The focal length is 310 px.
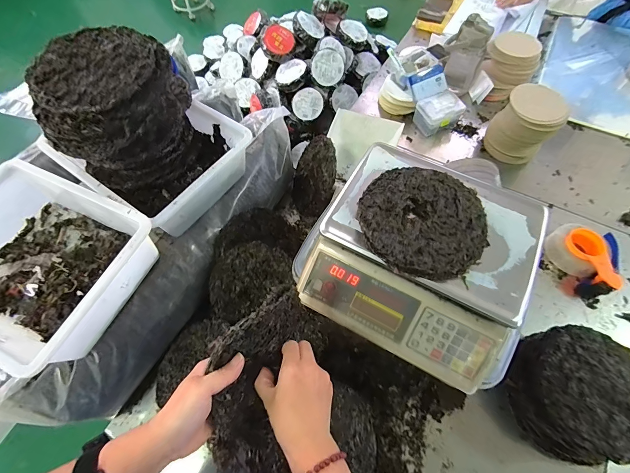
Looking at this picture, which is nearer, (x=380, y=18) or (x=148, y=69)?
(x=148, y=69)

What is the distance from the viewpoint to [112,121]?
0.502 metres

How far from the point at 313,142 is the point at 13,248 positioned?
2.255 ft

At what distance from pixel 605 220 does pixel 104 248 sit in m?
1.213

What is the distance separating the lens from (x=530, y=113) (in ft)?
2.660

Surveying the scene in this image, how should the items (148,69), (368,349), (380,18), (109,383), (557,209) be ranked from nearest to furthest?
1. (148,69)
2. (109,383)
3. (368,349)
4. (557,209)
5. (380,18)

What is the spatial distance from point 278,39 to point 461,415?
1.605m

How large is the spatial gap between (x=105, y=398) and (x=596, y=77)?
1.698 metres

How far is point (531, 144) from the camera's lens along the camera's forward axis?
0.859m

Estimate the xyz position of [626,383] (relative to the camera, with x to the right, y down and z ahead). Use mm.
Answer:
(531, 251, 532)

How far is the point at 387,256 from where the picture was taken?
0.461 metres

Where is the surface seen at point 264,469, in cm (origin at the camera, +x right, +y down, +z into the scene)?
(-8.6, 39.4, 52.8)

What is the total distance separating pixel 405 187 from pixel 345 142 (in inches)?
15.41

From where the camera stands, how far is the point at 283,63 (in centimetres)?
150.5

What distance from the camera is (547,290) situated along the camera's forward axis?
29.52 inches

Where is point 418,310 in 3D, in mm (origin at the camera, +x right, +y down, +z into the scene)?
(164, 117, 496)

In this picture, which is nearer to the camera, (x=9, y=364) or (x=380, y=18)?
(x=9, y=364)

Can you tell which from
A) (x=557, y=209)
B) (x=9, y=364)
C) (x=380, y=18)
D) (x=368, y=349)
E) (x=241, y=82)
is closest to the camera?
(x=9, y=364)

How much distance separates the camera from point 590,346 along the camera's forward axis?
0.556 metres

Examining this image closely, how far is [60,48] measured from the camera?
52.9 centimetres

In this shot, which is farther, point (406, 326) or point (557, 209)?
point (557, 209)

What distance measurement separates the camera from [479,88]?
102.9cm

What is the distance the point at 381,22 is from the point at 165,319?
2532 millimetres
